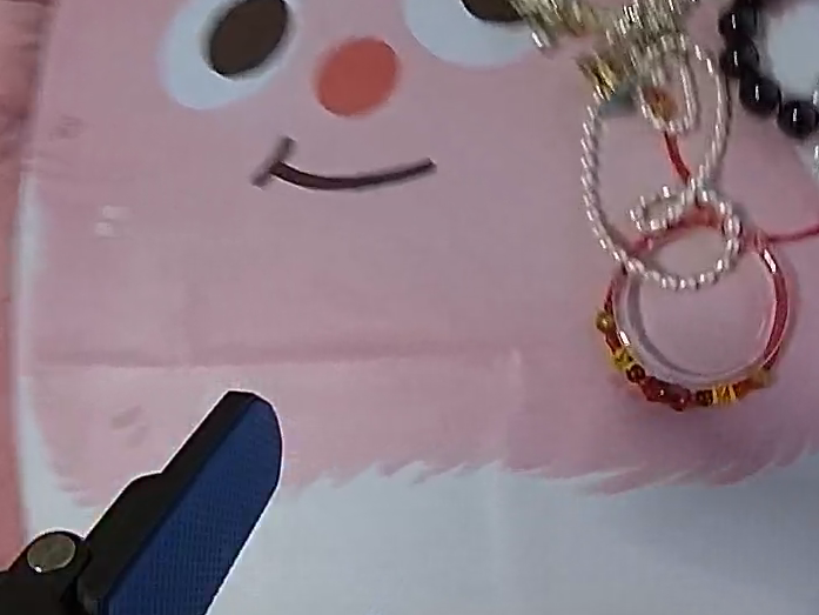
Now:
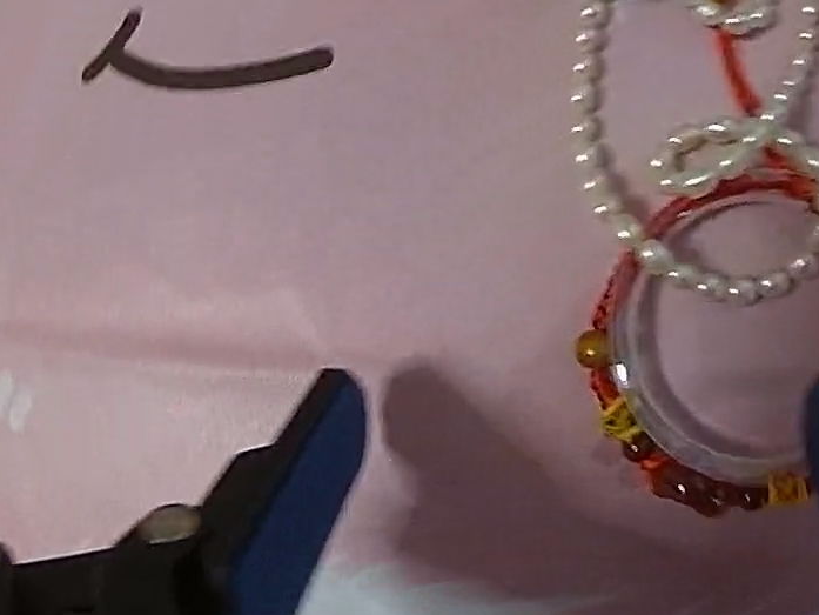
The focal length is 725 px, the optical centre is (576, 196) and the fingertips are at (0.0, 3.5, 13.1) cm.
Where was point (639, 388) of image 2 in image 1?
[633, 342]
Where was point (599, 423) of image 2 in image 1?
[612, 362]
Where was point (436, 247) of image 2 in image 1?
[511, 273]
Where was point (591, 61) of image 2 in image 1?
[591, 159]
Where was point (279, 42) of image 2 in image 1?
[395, 158]
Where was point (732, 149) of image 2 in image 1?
[675, 205]
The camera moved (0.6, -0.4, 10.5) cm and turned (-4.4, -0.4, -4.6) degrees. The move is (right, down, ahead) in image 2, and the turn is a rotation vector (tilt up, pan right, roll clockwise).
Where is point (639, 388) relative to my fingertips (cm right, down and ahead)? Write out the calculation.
Match in image 1: (633, 342)
Lens distortion: small
Corrected for the turn = (633, 342) rotated by (4.4, 0.4, 4.6) degrees = (628, 289)
Parallax in y = 289 − 388 = -99 px
Pixels from centre = 289 − 196 = 93 px
Depth = (focal length × move down − pixels from centre × move ahead) ÷ parallax = (725 × (-0.4) − 93 × 10.5) ÷ (-99) = (-290 − 976.5) ÷ (-99) = -1266.5 ÷ (-99) = 12.8 cm
Right of the camera = (x − centre x) × depth ÷ focal length = (639 − 576) × 12.8 ÷ 725 = 1.1 cm
Down from the camera = (y − centre y) × depth ÷ focal length = (388 − 196) × 12.8 ÷ 725 = 3.4 cm
From the fingertips = (right, down, depth) − fingertips = (1.1, 3.4, 12.8) − (0.0, 3.5, 13.1) = (1.1, -0.1, -0.3) cm
Between the fingers? yes
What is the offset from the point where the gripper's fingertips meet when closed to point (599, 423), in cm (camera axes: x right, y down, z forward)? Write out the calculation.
Match in image 1: (612, 362)
Lens distortion: small
Corrected for the turn = (612, 362) rotated by (4.4, 0.4, 4.6) degrees = (605, 307)
Parallax in y = 307 − 423 = -116 px
Pixels from centre = 307 − 196 = 111 px
Depth = (focal length × move down − pixels from centre × move ahead) ÷ parallax = (725 × (-0.4) − 111 × 10.5) ÷ (-116) = (-290 − 1165.5) ÷ (-116) = -1455.5 ÷ (-116) = 12.5 cm
Right of the camera ≈ 0.4 cm
Down from the camera ≈ 4.1 cm
From the fingertips = (right, down, depth) − fingertips = (0.4, 4.1, 12.5) − (0.0, 3.5, 13.1) = (0.4, 0.6, -0.6) cm
Between the fingers? yes
